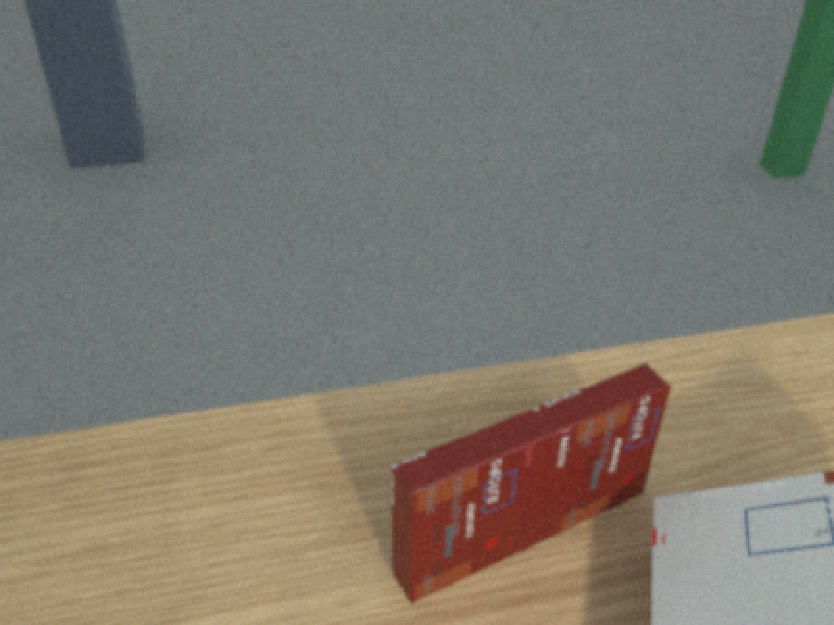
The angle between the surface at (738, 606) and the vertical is 63°.
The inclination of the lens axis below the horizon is 38°.
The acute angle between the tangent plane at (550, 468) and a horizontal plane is 90°.
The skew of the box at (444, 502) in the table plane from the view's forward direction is 61°.
